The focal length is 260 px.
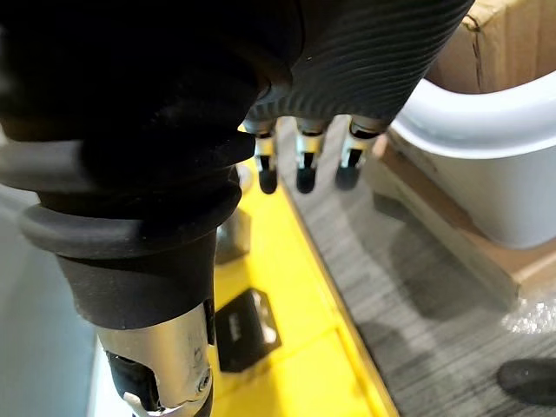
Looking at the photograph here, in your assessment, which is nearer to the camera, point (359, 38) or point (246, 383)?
point (359, 38)

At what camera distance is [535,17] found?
0.13m

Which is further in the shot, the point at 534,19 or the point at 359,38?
the point at 534,19

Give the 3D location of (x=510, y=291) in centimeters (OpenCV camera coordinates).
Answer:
(37.0, 11.3, 40.6)

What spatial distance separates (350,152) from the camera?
0.14 metres

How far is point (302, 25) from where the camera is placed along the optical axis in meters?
0.06

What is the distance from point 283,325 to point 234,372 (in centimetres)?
12.5

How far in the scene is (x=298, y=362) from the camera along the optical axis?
437 millimetres

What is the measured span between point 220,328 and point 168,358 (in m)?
0.49

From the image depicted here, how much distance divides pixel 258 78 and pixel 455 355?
2.015ft

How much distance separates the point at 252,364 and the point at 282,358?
60mm

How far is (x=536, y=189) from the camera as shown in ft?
0.74

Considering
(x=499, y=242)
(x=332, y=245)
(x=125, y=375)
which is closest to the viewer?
(x=125, y=375)

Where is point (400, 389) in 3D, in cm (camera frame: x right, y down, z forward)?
(24.8, 33.3, 51.1)

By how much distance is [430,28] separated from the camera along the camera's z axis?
0.06m

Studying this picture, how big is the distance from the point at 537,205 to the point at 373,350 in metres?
0.43

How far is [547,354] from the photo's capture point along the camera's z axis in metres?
0.41

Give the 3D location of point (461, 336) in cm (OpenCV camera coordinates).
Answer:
(35.3, 22.0, 48.9)

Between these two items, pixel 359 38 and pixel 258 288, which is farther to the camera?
pixel 258 288

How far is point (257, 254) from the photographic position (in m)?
0.59

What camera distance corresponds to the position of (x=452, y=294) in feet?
1.72

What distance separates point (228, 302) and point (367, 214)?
431 mm

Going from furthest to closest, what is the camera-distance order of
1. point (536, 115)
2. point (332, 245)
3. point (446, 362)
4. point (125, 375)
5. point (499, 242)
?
point (332, 245) → point (446, 362) → point (499, 242) → point (536, 115) → point (125, 375)
